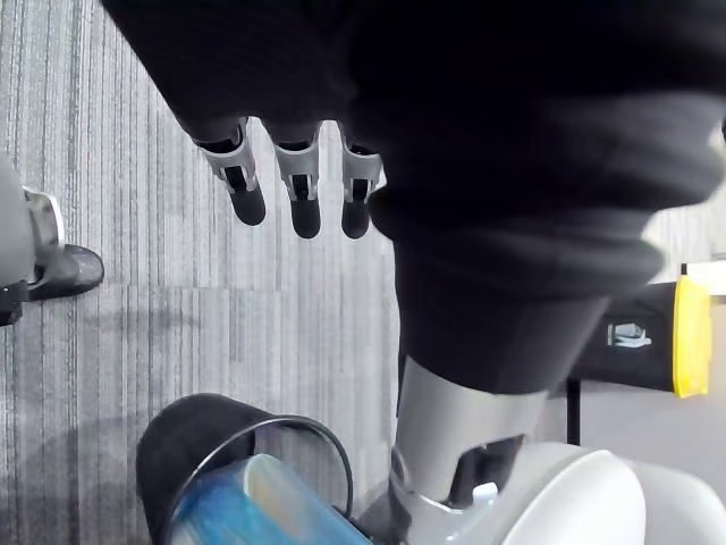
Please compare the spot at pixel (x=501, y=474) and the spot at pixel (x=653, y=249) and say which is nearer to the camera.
the spot at pixel (x=653, y=249)
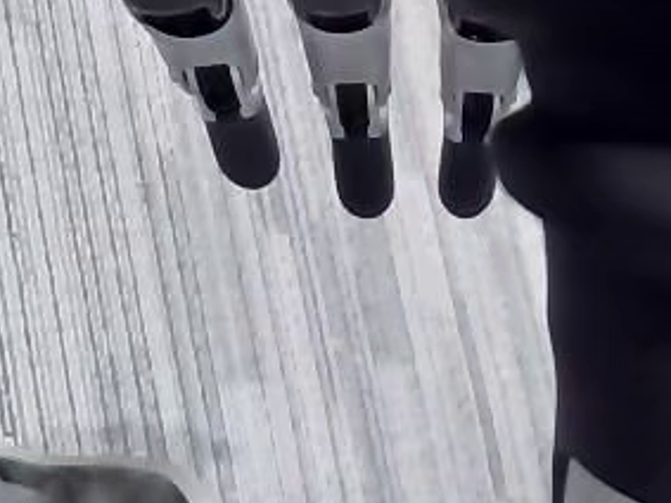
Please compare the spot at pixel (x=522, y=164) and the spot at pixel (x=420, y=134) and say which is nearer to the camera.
the spot at pixel (x=522, y=164)
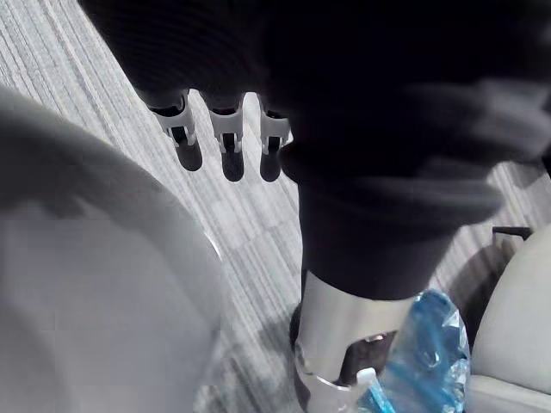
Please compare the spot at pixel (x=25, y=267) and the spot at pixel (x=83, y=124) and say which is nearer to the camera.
the spot at pixel (x=25, y=267)
